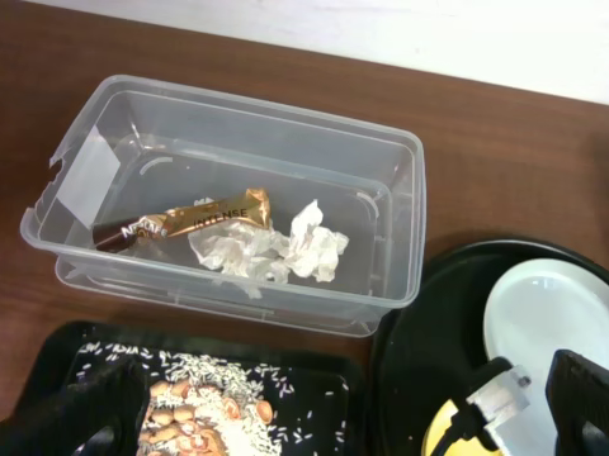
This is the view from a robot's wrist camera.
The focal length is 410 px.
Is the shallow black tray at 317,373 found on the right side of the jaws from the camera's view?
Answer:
no
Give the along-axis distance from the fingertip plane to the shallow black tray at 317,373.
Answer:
It's 8.7 in.
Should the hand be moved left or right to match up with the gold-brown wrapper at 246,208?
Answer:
Left.
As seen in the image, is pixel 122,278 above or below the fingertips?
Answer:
In the image, pixel 122,278 is above the fingertips.
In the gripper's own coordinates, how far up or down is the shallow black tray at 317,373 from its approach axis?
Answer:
The gripper's vertical error to the shallow black tray at 317,373, expressed in its own frame, is 8.9 in down.
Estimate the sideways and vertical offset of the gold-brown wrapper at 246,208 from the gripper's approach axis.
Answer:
It's 4.0 in to the left and 3.5 in down.
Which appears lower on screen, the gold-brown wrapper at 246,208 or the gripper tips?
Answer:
The gripper tips are lower in the camera image.
